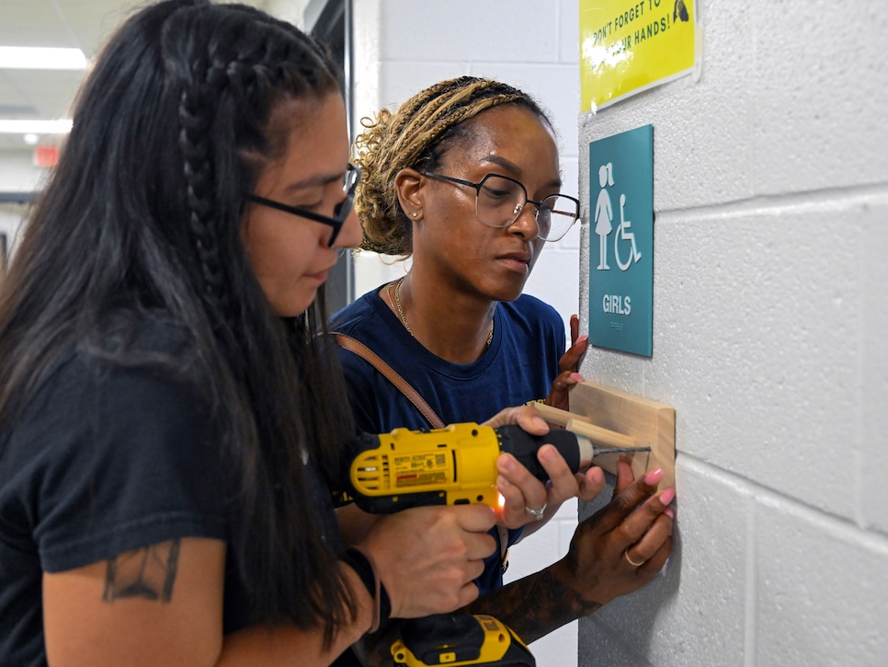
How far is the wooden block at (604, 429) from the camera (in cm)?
106.6
